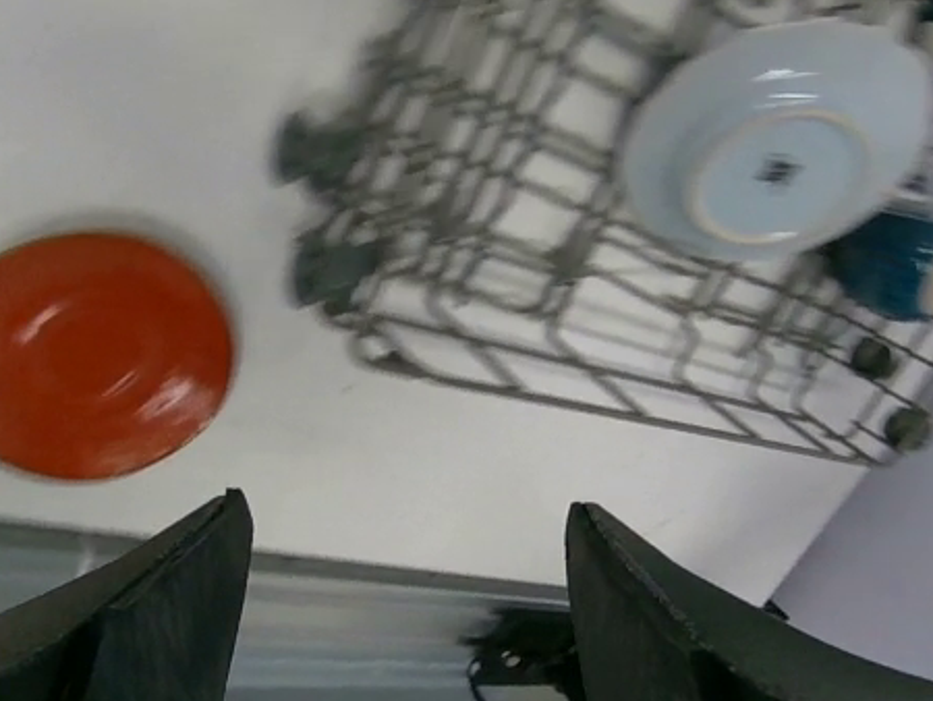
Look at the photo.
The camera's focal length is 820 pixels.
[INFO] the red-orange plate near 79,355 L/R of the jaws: left
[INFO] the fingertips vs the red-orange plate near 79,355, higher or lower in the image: lower
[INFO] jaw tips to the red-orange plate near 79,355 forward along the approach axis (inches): 6.1
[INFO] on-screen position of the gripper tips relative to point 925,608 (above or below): above
